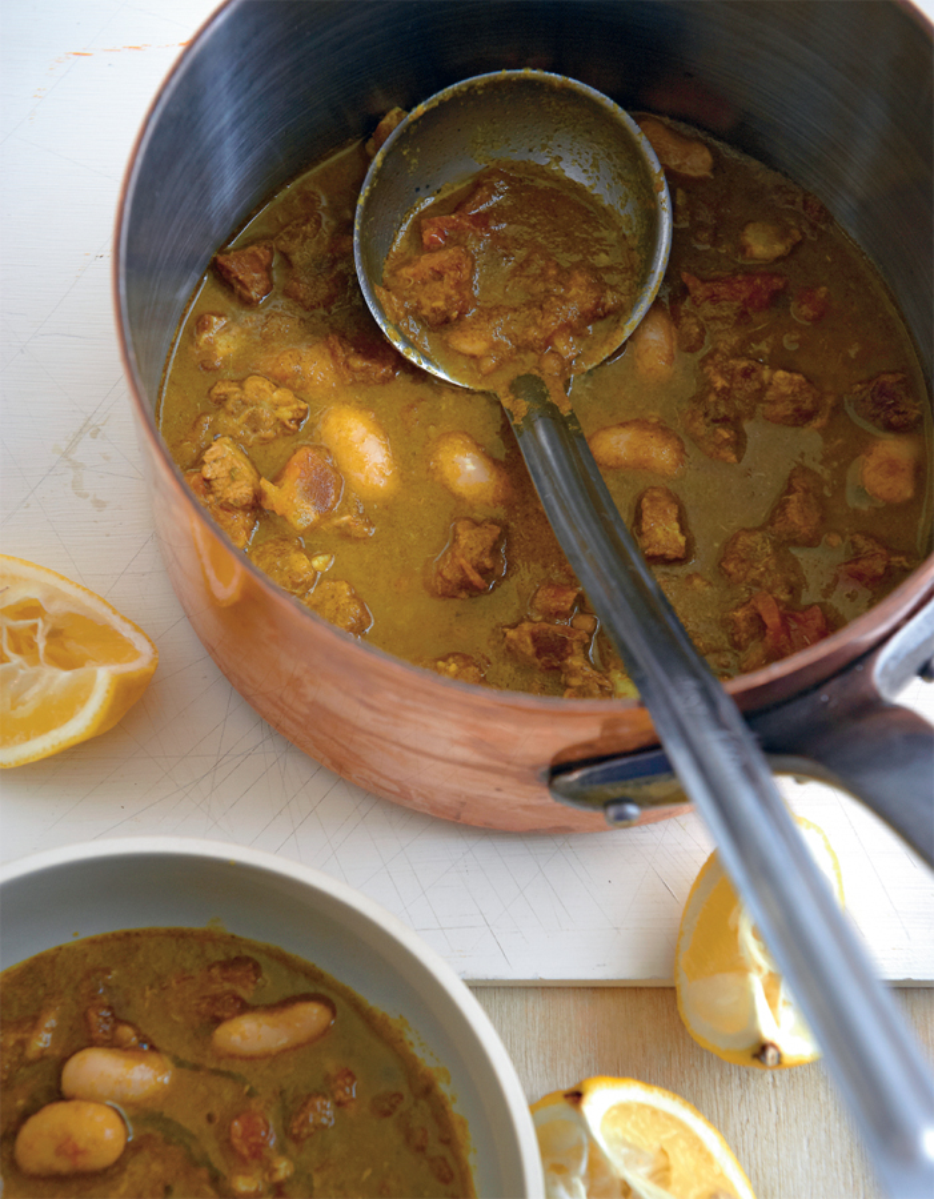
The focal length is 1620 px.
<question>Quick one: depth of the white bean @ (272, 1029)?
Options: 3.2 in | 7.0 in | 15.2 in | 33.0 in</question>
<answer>15.2 in</answer>
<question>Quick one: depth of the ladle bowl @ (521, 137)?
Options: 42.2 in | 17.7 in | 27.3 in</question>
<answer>17.7 in</answer>
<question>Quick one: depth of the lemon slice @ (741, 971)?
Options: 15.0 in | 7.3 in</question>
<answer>15.0 in</answer>
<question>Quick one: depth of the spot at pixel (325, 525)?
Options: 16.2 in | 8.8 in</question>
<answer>16.2 in</answer>
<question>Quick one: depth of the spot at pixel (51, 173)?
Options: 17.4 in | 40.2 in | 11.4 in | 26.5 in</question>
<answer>17.4 in</answer>
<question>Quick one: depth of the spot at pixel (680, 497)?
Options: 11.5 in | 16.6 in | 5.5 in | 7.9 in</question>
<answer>16.6 in</answer>
